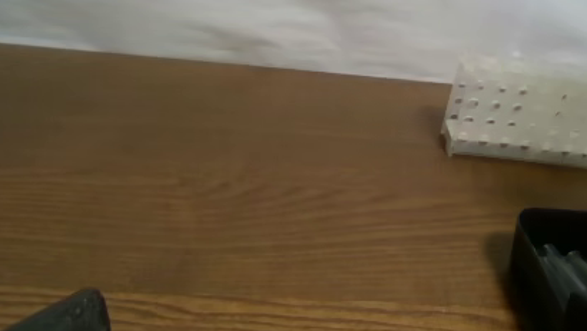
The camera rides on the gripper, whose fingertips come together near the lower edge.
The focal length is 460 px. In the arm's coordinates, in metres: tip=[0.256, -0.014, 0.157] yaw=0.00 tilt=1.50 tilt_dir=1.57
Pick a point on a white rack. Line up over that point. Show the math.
White rack: pixel (549, 115)
Spot straight below the gripper: below the image
Offset right in the image ≈ 0.220 m
Offset up in the image ≈ 0.357 m
Image right, in the arm's axes = (cos(yaw), sin(yaw)) = (cos(0.00), sin(0.00)) = (1.000, 0.000)
Image up, in the arm's axes = (-sin(yaw), cos(yaw)) = (0.000, 1.000)
Move = offset right × image right + offset up × image up = 0.220 × (1.000, 0.000) + 0.357 × (0.000, 1.000) = (0.220, 0.357) m
Target = tip + move = (0.256, -0.014) + (0.220, 0.357) = (0.476, 0.343) m
Length of the move = √(0.220² + 0.357²) = 0.419 m
Already lined up (within 0.02 m)? 0.419 ≥ 0.02, so no
